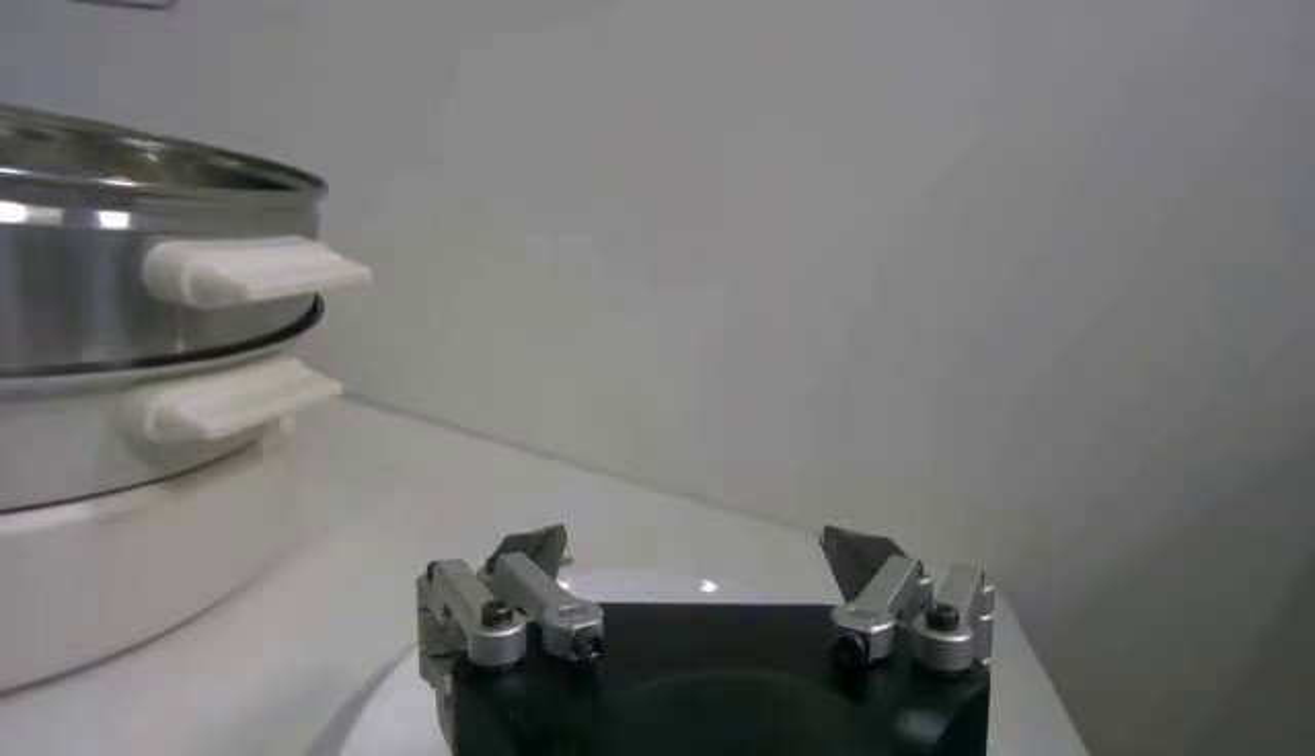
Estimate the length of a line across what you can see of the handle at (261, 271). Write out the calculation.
Real size ≈ 9.2 cm
Edges: (142, 276), (366, 267)
Apparent size = √((366 − 142)² + (276 − 267)²) = 224 px
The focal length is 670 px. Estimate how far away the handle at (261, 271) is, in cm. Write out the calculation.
Depth = focal length × real size / apparent size = 670 × 9.2 / 224 = 27.5 cm
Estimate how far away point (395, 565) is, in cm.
42.6
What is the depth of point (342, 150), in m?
0.599
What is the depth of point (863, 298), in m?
0.530
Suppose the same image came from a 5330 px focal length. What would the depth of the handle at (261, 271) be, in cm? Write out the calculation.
Depth = focal length × real size / apparent size = 5330 × 9.2 / 224 = 218.9 cm
